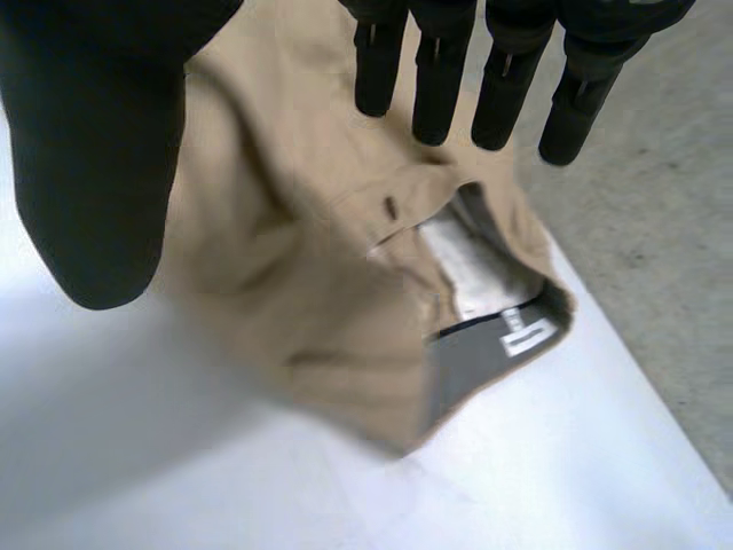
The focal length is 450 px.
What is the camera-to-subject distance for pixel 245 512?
174 mm

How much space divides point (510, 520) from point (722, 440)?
0.47m

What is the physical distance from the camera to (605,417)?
0.42 m

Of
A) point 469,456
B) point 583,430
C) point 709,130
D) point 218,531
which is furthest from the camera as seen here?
point 709,130

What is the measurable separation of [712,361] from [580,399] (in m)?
0.27

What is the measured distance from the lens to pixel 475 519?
0.24 metres

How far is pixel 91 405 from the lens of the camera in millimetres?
166

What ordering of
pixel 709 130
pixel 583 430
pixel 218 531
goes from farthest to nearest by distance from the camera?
pixel 709 130
pixel 583 430
pixel 218 531

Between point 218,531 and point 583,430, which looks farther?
point 583,430

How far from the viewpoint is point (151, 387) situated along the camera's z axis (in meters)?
0.18

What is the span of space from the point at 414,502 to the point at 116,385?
0.486 feet

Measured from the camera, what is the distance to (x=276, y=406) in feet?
0.68

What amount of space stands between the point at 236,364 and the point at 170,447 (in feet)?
0.15

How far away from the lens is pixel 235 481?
179 mm

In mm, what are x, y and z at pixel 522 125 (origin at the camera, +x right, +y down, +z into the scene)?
(237, -215, 664)

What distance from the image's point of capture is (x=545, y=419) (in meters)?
0.35

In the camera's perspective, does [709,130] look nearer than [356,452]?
No

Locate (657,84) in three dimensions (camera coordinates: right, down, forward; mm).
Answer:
(364, -231, 551)

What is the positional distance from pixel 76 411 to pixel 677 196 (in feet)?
2.12

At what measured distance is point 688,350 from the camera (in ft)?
1.85

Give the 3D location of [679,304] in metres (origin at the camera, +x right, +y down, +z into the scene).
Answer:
(0.401, 0.042, 0.566)

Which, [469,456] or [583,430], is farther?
[583,430]

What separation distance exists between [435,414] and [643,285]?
0.47m
